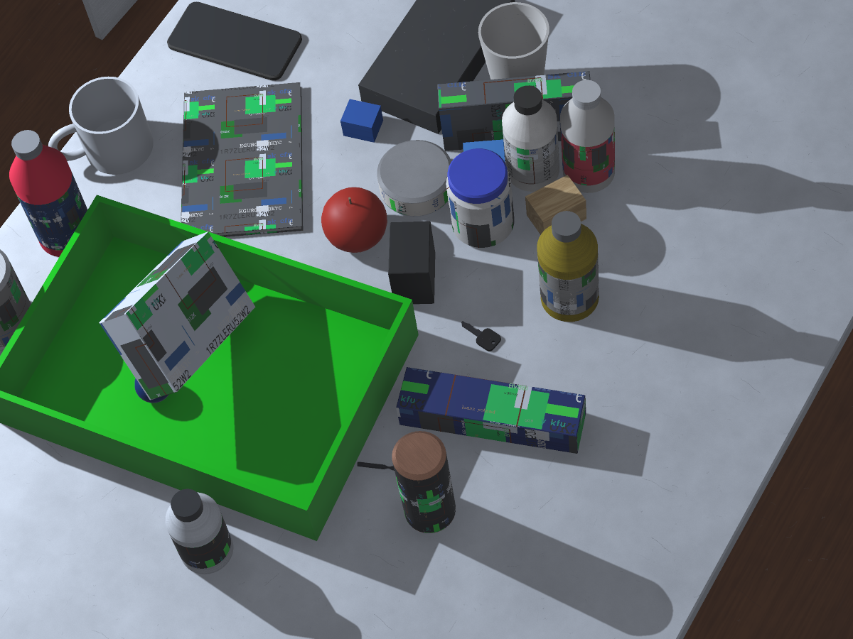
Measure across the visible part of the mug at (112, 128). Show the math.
Real size ~ 10.5 cm
Edge pixels: (69, 106), (151, 149)
Size in the image = sqrt((151 - 69)**2 + (149 - 106)**2) = 93 px
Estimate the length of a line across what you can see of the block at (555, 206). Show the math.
Real size ~ 6.2 cm
Edge pixels: (530, 219), (581, 194)
Size in the image = sqrt((581 - 530)**2 + (219 - 194)**2) = 57 px
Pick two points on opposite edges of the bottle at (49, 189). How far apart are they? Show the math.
Real size ~ 6.2 cm
Edge pixels: (21, 203), (74, 178)
Size in the image = sqrt((74 - 21)**2 + (203 - 178)**2) = 59 px
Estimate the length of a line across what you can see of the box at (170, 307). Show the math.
Real size ~ 10.5 cm
Edge pixels: (143, 279), (213, 351)
Size in the image = sqrt((213 - 143)**2 + (351 - 279)**2) = 100 px
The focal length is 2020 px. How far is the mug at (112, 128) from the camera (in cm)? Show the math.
Distance from the camera = focal length * real size / size in the image = 2020 * 10.5 / 93 = 228.1 cm
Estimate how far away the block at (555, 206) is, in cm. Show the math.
Distance from the camera = focal length * real size / size in the image = 2020 * 6.2 / 57 = 219.7 cm
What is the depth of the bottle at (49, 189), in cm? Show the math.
Distance from the camera = focal length * real size / size in the image = 2020 * 6.2 / 59 = 212.3 cm
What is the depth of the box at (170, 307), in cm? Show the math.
Distance from the camera = focal length * real size / size in the image = 2020 * 10.5 / 100 = 212.1 cm
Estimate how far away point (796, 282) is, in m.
2.17
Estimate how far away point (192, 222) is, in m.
2.27
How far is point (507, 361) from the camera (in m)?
2.15
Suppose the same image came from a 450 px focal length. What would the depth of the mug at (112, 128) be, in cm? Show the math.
Distance from the camera = focal length * real size / size in the image = 450 * 10.5 / 93 = 50.8 cm
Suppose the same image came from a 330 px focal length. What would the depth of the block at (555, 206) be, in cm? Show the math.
Distance from the camera = focal length * real size / size in the image = 330 * 6.2 / 57 = 35.9 cm
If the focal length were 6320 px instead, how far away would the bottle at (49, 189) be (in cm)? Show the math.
Distance from the camera = focal length * real size / size in the image = 6320 * 6.2 / 59 = 664.1 cm
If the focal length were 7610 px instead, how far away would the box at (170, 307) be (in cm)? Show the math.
Distance from the camera = focal length * real size / size in the image = 7610 * 10.5 / 100 = 799.0 cm
